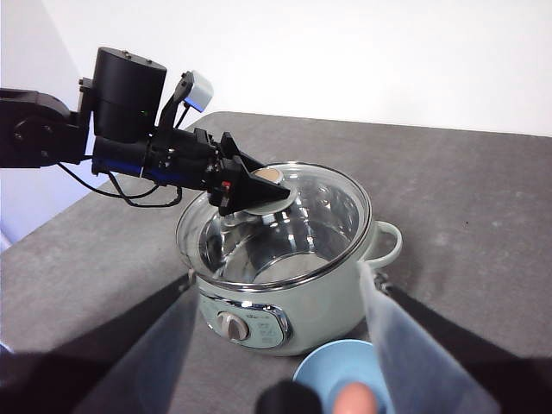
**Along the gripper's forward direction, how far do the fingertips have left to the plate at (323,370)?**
Estimated 20.5 cm.

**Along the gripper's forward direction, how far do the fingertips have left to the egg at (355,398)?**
Estimated 17.0 cm.

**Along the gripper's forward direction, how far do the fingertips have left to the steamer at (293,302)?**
Estimated 21.3 cm.

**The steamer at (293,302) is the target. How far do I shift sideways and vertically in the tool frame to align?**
Move the gripper 1.1 cm right and 15.9 cm down.

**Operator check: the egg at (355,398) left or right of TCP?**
right

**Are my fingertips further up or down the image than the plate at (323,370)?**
In the image, the fingertips appear further up.

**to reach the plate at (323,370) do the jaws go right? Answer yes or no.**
Yes.

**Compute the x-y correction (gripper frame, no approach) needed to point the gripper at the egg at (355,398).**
To center the egg at (355,398) on the tool axis, the gripper moves 7.1 cm right and 23.9 cm down.

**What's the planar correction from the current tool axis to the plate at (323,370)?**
The sideways and vertical offset from the gripper's axis to the plate at (323,370) is 4.4 cm right and 23.8 cm down.

